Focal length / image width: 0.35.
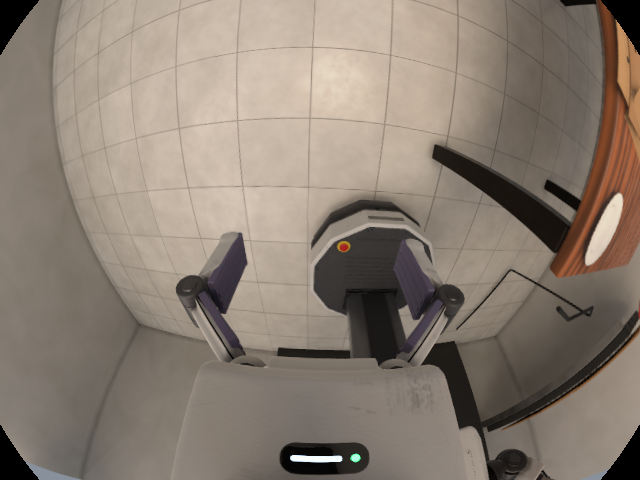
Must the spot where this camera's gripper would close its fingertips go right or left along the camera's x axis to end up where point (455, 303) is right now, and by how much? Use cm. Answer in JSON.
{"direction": "right", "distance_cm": 6.0}

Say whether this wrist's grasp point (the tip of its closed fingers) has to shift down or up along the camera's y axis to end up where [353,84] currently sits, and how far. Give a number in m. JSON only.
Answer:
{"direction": "up", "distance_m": 0.603}

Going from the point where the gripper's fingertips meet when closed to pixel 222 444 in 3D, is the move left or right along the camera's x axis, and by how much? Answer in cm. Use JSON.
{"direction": "left", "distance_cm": 2.3}

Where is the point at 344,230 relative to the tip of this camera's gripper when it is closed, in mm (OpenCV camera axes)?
(87, -41, 662)

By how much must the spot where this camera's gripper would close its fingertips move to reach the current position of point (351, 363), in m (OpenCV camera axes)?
(0.008, 0.029, -0.079)

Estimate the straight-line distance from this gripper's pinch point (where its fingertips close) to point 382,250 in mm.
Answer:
728

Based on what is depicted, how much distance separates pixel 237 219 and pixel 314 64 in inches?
30.88

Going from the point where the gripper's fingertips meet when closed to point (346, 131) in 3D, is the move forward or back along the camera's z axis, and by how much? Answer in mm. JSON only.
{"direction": "forward", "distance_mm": 677}

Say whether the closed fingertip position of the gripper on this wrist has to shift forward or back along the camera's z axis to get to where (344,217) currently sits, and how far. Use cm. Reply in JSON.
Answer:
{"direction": "forward", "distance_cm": 74.2}

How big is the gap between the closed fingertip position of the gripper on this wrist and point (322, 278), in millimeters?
785

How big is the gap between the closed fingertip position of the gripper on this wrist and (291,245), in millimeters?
1003

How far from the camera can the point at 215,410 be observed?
0.124 feet

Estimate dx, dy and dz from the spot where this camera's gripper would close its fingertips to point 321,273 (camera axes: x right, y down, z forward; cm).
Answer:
(0.5, 12.8, 75.5)

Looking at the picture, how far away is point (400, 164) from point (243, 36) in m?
0.857

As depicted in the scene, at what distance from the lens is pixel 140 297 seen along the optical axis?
1.478m

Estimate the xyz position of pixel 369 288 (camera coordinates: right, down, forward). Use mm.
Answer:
(216, 212, 939)

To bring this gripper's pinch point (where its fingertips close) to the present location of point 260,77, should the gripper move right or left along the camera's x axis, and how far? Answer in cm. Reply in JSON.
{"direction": "left", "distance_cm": 23.3}

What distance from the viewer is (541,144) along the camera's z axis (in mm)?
722

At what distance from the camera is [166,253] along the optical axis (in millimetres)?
1181

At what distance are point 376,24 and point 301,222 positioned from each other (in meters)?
0.948
